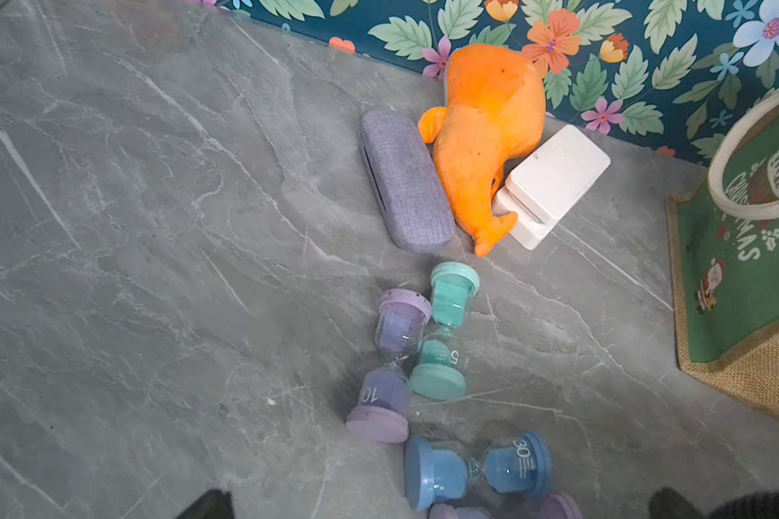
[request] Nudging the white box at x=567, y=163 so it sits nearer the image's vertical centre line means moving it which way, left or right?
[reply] Left.
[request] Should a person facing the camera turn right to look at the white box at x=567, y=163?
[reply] No.
